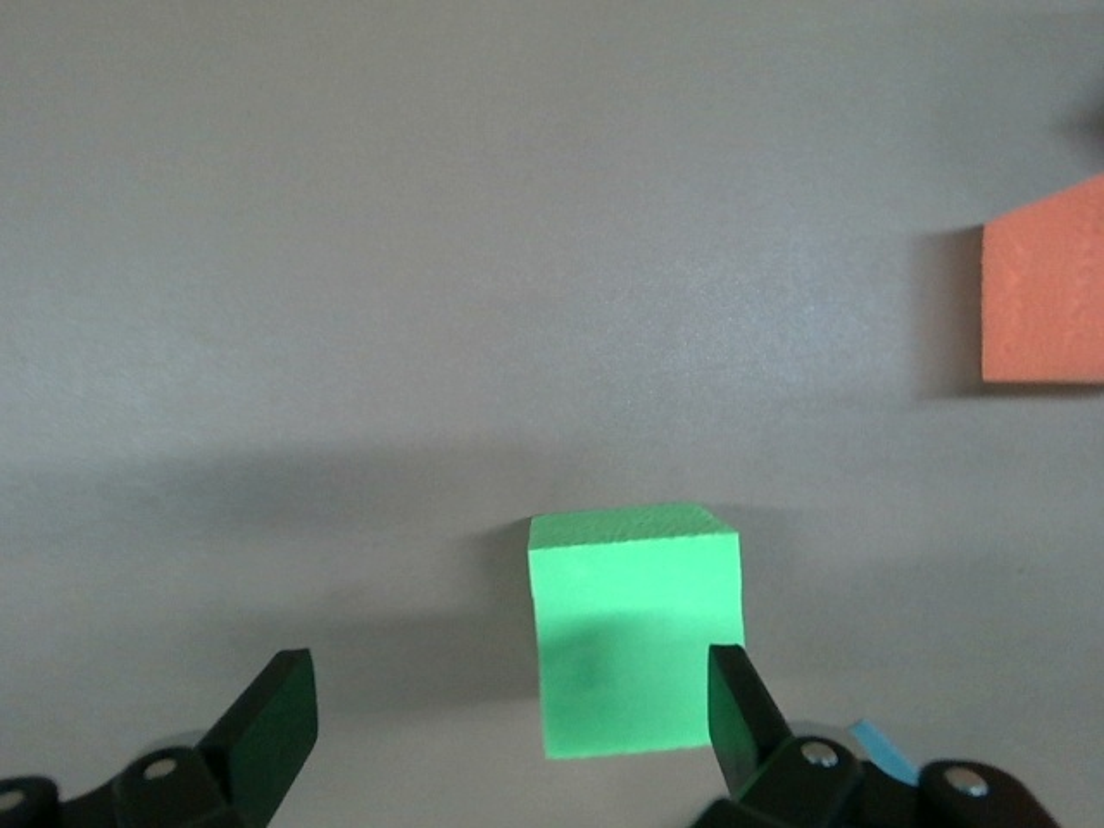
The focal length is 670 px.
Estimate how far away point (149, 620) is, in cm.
24.2
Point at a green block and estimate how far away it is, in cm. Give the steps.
Pixel: (633, 585)
Edge pixels: (539, 638), (740, 620)
Span in pixels = √((740 - 539)² + (638 - 620)²) = 202 px
Actual span ≈ 5.6 cm
Distance from the camera = focal length × actual span / span in pixels = 670 × 5.6 / 202 = 18.6 cm
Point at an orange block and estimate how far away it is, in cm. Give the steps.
Pixel: (1044, 249)
Edge pixels: (1042, 200), (1042, 382)
Span in pixels = 382 - 200 = 182 px
Actual span ≈ 6.0 cm
Distance from the camera = focal length × actual span / span in pixels = 670 × 6.0 / 182 = 22.1 cm
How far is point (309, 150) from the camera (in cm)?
24.1
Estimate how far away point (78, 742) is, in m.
0.24
